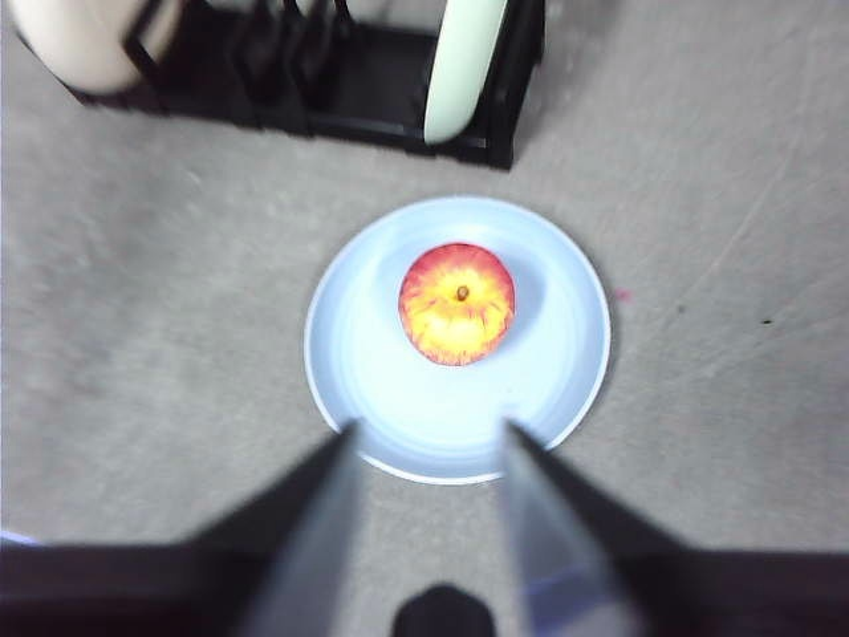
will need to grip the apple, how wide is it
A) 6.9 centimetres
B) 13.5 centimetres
A
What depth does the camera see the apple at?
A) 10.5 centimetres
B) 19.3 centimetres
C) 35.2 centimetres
C
